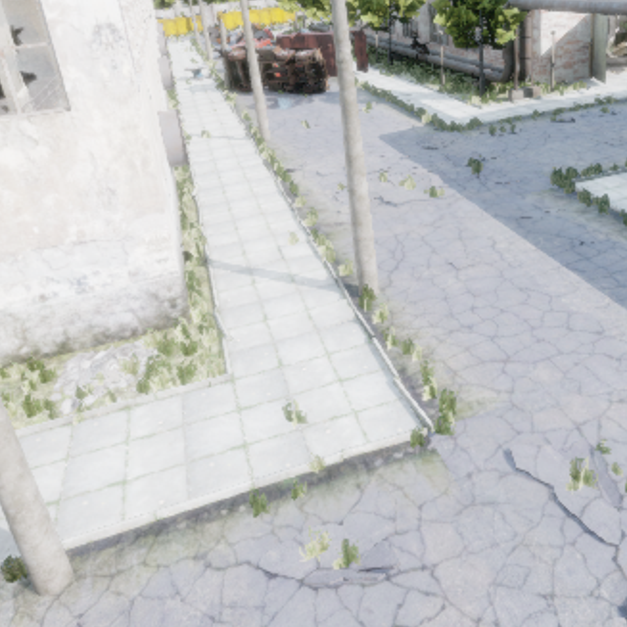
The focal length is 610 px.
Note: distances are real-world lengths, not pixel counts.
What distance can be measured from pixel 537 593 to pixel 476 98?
93.6 feet

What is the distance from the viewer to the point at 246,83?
41974 millimetres

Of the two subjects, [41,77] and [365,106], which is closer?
[365,106]

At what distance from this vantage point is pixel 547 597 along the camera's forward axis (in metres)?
8.19

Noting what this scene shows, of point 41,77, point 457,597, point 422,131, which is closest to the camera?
point 457,597

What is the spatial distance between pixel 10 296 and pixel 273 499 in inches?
304

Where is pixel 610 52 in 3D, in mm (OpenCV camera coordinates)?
(21178, -18497, 39290)

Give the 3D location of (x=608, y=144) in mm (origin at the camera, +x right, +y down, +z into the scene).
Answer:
(11963, -6801, 22893)

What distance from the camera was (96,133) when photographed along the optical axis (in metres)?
12.8

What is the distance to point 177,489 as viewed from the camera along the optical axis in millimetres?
10870

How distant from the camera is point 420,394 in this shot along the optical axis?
1188cm

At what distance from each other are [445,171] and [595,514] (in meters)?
15.9

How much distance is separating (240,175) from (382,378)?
599 inches

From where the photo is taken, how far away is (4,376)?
14.5 metres

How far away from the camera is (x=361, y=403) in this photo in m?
11.9

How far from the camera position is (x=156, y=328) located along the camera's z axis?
50.1 feet

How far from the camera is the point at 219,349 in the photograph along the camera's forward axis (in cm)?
1374

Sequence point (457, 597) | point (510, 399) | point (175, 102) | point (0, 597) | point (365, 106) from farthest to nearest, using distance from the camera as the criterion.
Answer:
point (175, 102) → point (365, 106) → point (510, 399) → point (0, 597) → point (457, 597)

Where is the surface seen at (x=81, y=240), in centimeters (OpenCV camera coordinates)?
(-494, -169, 1384)

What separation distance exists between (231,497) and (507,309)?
23.8 feet

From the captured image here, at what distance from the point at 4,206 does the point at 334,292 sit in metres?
7.49

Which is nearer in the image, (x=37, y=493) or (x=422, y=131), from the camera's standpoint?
(x=37, y=493)

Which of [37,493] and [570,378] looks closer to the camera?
[37,493]
